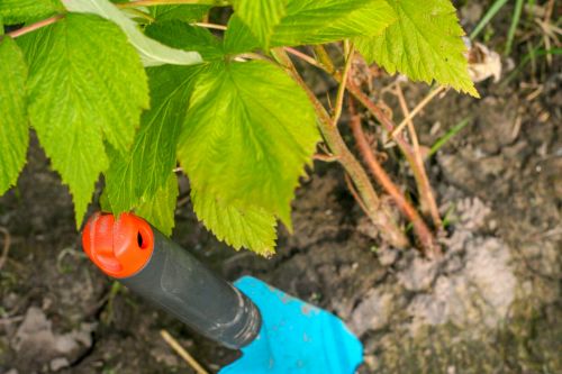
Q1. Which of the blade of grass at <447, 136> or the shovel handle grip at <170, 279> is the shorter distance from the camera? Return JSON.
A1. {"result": "shovel handle grip"}

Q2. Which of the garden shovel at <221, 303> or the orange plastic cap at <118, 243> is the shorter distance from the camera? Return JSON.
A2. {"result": "orange plastic cap"}

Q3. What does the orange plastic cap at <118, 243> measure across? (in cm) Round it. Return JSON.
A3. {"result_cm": 4}

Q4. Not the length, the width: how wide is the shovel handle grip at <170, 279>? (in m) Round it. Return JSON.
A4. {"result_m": 0.03}

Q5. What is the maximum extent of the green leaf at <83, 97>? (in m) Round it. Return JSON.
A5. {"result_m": 0.09}

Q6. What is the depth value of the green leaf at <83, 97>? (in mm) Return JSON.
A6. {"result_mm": 420}

